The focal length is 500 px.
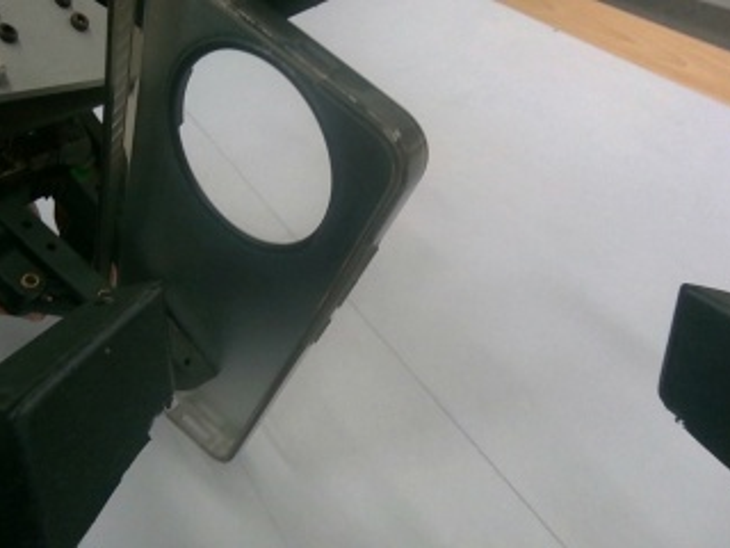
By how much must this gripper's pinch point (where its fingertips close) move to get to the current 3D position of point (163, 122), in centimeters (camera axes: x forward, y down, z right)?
(2.1, -4.7, -6.4)

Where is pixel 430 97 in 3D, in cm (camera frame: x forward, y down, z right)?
(38.8, -13.9, 5.1)

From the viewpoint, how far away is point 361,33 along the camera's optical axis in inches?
17.92

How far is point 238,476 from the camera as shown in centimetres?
23.2

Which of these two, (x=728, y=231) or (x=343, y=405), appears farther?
(x=728, y=231)

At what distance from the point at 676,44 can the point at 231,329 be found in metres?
0.47

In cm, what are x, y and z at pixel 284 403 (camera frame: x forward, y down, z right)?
(25.1, 6.5, -4.1)

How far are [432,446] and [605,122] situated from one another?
263 millimetres

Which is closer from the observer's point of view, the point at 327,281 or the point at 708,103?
the point at 327,281

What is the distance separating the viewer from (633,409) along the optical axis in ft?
0.75

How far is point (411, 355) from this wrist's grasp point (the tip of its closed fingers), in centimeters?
15.1

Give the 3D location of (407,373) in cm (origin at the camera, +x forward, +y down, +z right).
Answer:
(25.3, 5.1, 2.2)

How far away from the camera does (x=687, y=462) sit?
21.3cm

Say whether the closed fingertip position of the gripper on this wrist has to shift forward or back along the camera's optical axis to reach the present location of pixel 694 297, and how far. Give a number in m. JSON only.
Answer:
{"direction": "back", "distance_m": 0.031}

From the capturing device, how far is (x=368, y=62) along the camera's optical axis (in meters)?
0.43

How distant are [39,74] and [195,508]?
0.19 m

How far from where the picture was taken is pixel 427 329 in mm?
267

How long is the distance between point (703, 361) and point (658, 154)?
0.30 meters

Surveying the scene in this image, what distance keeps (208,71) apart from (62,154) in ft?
1.00

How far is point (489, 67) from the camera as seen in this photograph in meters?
0.40

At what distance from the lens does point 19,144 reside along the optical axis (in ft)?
0.54

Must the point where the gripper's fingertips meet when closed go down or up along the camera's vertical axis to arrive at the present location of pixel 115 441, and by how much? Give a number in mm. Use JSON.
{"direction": "down", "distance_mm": 18}

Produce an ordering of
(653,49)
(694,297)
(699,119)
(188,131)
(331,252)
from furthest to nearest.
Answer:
(653,49) → (188,131) → (699,119) → (331,252) → (694,297)

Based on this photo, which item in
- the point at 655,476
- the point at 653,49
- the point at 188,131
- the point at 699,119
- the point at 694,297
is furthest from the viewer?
the point at 653,49

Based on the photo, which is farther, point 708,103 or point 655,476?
point 708,103

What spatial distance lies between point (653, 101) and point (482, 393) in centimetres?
26.5

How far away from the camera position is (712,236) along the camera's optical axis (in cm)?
28.2
